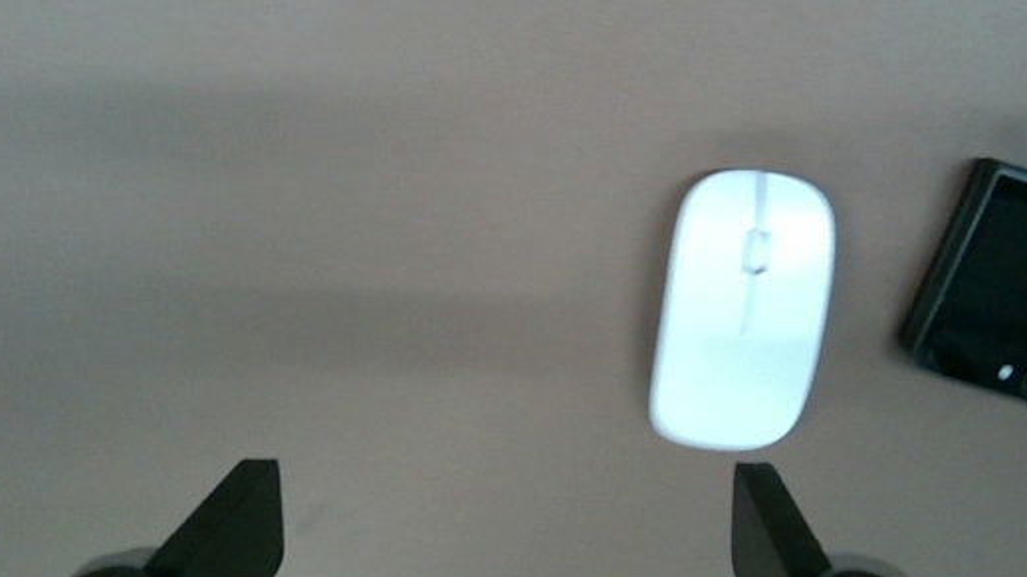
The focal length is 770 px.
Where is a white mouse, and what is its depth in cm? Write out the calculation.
Location: (754, 240)
Edge pixels: (723, 449), (765, 173)
Span in pixels = sqrt((765 - 723)**2 + (449 - 173)**2) = 279 px
Actual span ~ 10.7 cm
Depth = focal length * actual span / span in pixels = 770 * 10.7 / 279 = 29.5 cm
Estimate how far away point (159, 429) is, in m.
0.323
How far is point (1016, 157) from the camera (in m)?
0.285
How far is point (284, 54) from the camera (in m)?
0.284
